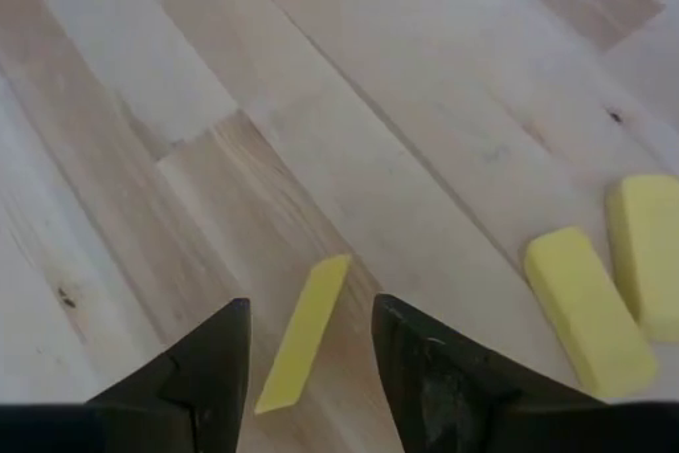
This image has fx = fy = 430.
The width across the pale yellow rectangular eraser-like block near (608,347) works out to 2.4 cm.
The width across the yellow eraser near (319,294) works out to 1.2 cm.
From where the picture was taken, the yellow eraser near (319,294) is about 15.7 cm away.
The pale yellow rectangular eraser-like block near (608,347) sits 14.4 cm from the camera.
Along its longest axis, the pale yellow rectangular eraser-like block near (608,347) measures 5.8 cm.
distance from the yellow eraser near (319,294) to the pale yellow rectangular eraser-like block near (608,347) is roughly 9.9 cm
